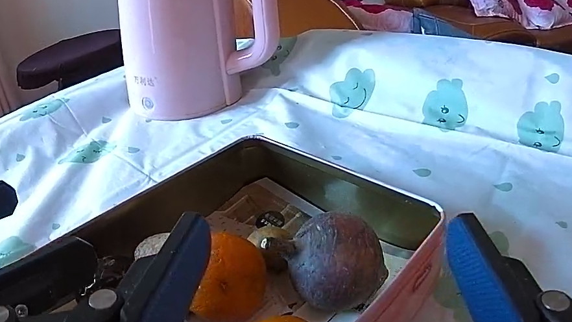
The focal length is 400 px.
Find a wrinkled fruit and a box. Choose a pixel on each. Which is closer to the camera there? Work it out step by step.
Wrinkled fruit: pixel (334, 256), depth ≈ 16.9 cm
Box: pixel (406, 221), depth ≈ 21.0 cm
Depths: 16.9 < 21.0
Answer: wrinkled fruit
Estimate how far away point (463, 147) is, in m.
0.318
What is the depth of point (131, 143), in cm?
35.9
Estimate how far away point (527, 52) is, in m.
0.348
